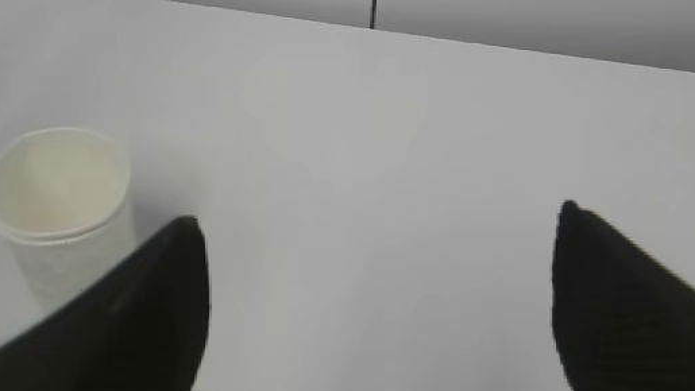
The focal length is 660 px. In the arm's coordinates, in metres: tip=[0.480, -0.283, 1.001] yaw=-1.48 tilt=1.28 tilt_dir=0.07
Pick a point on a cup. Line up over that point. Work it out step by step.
Cup: pixel (58, 208)
Spot straight below the gripper: below the image
Gap right in the image ≈ -0.159 m
Gap up in the image ≈ 0.170 m
Image right, in the arm's axes = (cos(yaw), sin(yaw)) = (cos(-1.48), sin(-1.48)) = (0.091, -0.996)
Image up, in the arm's axes = (-sin(yaw), cos(yaw)) = (0.996, 0.091)
Move = gap right × image right + gap up × image up = -0.159 × (0.091, -0.996) + 0.170 × (0.996, 0.091) = (0.155, 0.174) m
Goal = tip + move = (0.480, -0.283) + (0.155, 0.174) = (0.635, -0.109) m
Length of the move = √(0.155² + 0.174²) = 0.233 m
Already lined up (within 0.02 m)? 0.233 ≥ 0.02, so no
